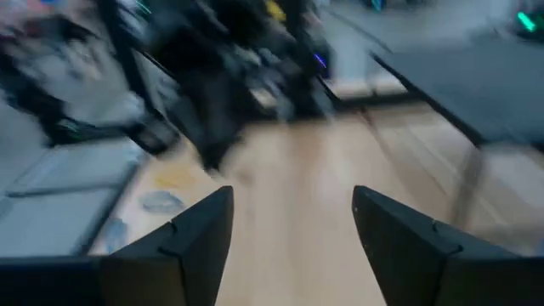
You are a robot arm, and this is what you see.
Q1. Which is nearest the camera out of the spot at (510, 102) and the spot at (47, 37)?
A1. The spot at (510, 102)

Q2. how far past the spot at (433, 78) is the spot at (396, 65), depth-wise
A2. 5.8 cm

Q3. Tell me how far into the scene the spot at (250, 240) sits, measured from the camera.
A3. 37.7 cm

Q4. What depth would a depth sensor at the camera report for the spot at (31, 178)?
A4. 210.4 cm

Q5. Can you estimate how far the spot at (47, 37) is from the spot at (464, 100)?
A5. 497.6 cm

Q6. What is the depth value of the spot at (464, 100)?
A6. 31.4 cm

